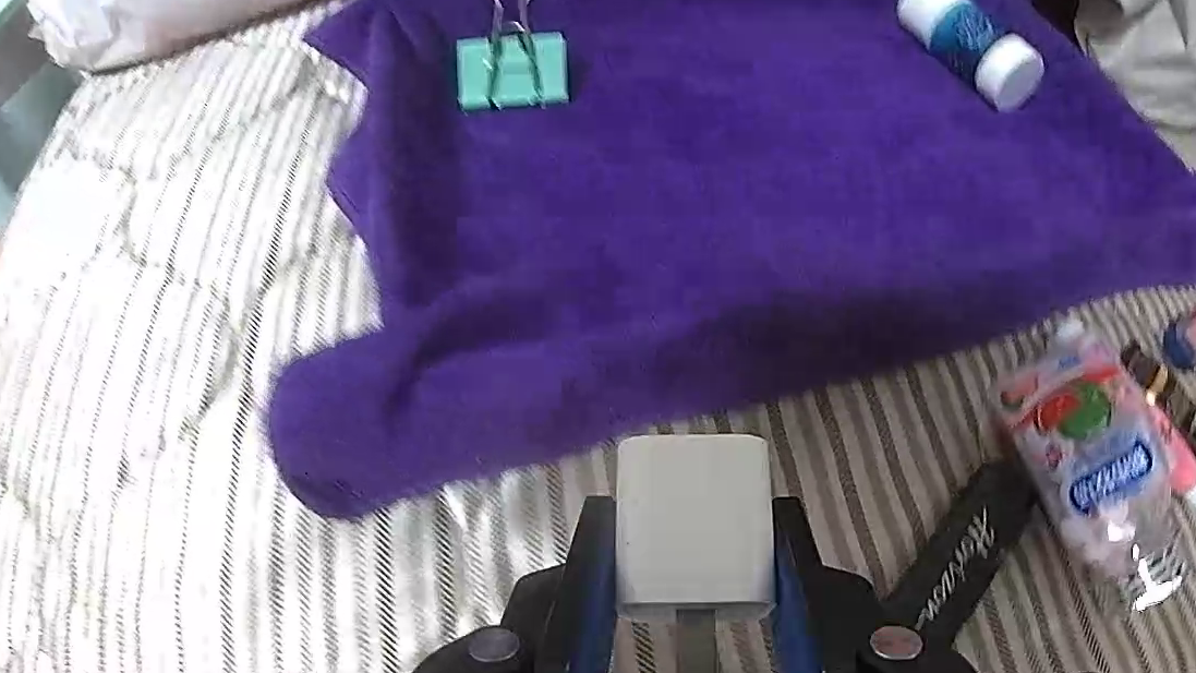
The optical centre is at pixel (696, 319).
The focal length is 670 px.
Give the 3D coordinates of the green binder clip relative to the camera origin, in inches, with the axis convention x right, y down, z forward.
(-2.6, -4.3, 9.2)
